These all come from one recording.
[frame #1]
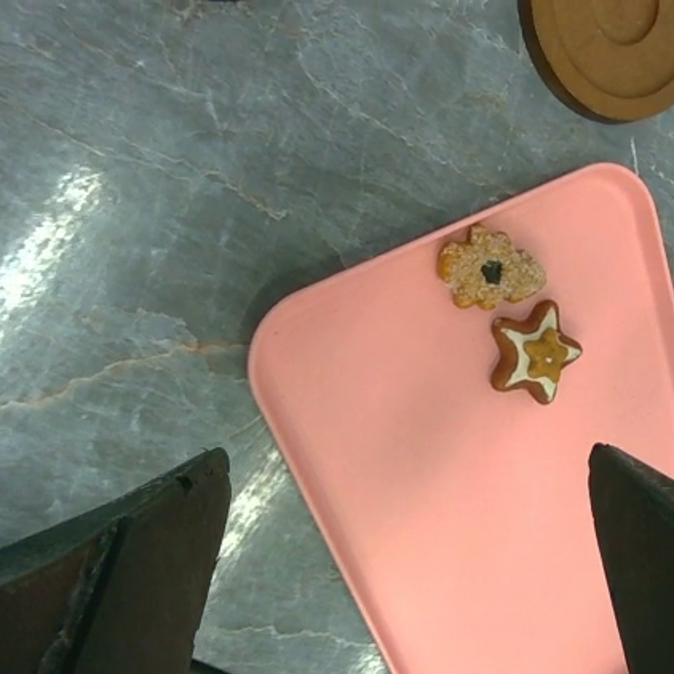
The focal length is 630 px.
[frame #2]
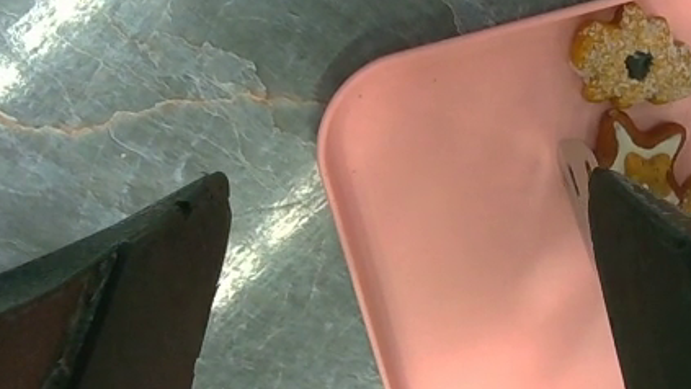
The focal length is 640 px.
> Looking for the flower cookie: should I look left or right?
right
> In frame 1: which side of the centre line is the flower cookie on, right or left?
right
